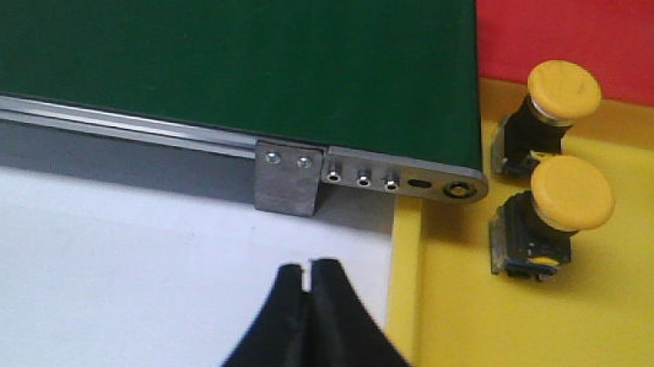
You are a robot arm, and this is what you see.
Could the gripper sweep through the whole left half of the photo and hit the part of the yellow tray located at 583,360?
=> No
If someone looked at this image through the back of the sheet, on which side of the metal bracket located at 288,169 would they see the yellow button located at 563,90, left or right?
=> Left
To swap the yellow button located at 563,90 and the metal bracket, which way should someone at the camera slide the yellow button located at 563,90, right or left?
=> Left
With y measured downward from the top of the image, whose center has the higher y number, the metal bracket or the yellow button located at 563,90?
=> The metal bracket
